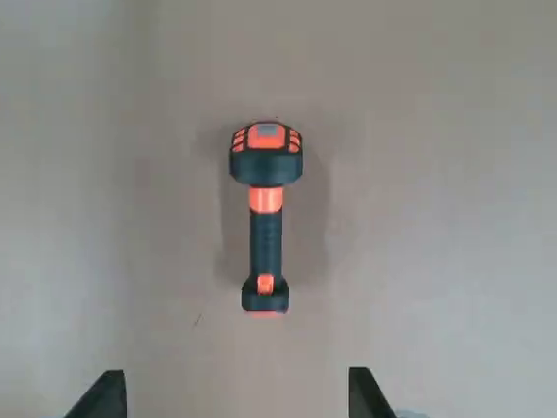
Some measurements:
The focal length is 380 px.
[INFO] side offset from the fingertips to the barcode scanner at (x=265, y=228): Right: 12 mm
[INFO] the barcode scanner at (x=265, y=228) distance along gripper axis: 203 mm
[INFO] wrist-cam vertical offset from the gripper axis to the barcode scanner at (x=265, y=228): Up: 40 mm
